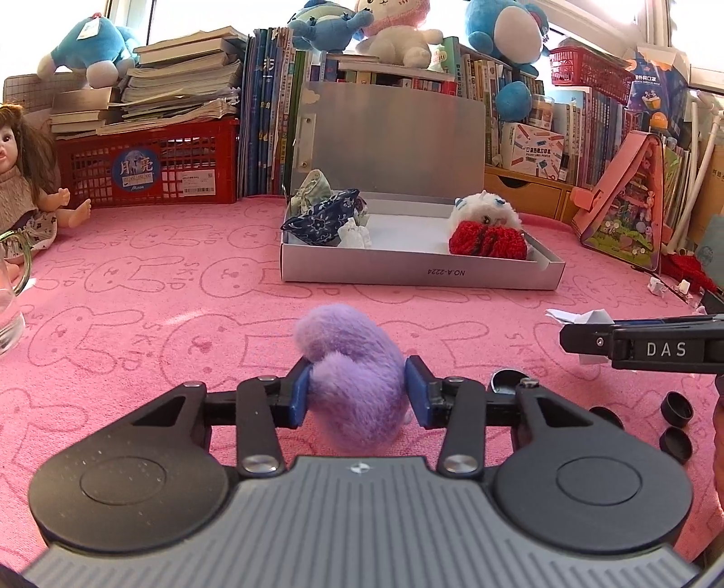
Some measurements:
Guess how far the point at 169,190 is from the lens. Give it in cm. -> roughly 48.5 cm
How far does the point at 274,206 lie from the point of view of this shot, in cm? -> roughly 50.1 cm
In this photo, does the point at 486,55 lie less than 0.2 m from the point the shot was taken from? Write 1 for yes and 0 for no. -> 0
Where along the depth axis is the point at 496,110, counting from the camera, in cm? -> roughly 56.0 cm
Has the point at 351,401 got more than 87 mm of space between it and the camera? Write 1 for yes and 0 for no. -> 1
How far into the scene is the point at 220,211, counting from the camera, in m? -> roughly 0.465 m
